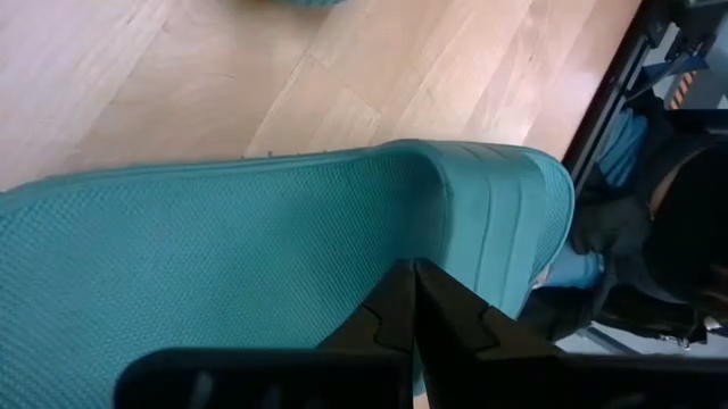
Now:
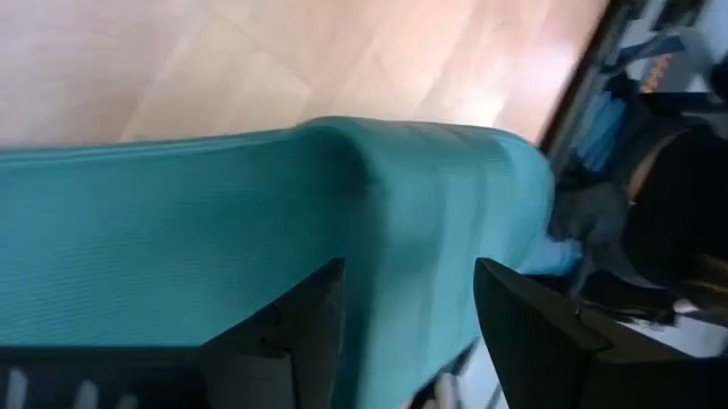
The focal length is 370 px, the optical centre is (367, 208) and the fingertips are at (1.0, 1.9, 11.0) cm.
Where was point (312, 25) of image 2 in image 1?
[382, 66]
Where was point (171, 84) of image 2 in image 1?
[279, 115]
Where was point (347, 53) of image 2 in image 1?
[408, 87]
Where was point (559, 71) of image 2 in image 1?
[582, 95]
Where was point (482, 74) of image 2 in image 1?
[515, 101]
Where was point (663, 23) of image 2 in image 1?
[677, 53]
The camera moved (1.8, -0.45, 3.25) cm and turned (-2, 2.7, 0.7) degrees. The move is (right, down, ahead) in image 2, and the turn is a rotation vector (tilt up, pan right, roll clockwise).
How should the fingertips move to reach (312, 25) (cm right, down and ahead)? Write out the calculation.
Match in image 1: (382, 66)
Lens distortion: small
Without the rotation = (382, 66) rotated by (2, -2.7, -0.7) degrees = (363, 51)
Parallax in x = 363 - 312 = 51 px
Pixels from centre = 363 - 367 = -4 px
Depth = (focal length · move right - pixels from centre · move ahead) / parallax = (370 · 1.8 - (-4) · 3.25) / 51 = (666 - (-13)) / 51 = 679 / 51 = 13.3 cm
Right of the camera = (x - centre x) · depth / focal length = (312 - 367) · 13.3 / 370 = -2.0 cm
Down from the camera = (y - centre y) · depth / focal length = (25 - 208) · 13.3 / 370 = -6.6 cm
Offset = (right, down, depth) - fingertips = (-2.0, -6.6, 13.3) - (1.0, 1.9, 11.0) = (-3.0, -8.5, 2.3) cm
Would closing now pinch that exact spot? no
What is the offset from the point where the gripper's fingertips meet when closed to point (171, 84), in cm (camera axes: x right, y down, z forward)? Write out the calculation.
Match in image 1: (279, 115)
Lens distortion: small
Without the rotation = (279, 115) rotated by (2, -2.7, -0.7) degrees = (258, 101)
Parallax in x = 258 - 171 = 87 px
Pixels from centre = 258 - 367 = -109 px
Depth = (focal length · move right - pixels from centre · move ahead) / parallax = (370 · 1.8 - (-109) · 3.25) / 87 = (666 - (-354.25)) / 87 = 1020.25 / 87 = 11.7 cm
Right of the camera = (x - centre x) · depth / focal length = (171 - 367) · 11.7 / 370 = -6.2 cm
Down from the camera = (y - centre y) · depth / focal length = (84 - 208) · 11.7 / 370 = -3.9 cm
Offset = (right, down, depth) - fingertips = (-6.2, -3.9, 11.7) - (1.0, 1.9, 11.0) = (-7.2, -5.8, 0.7) cm
Would closing now pinch that exact spot? no
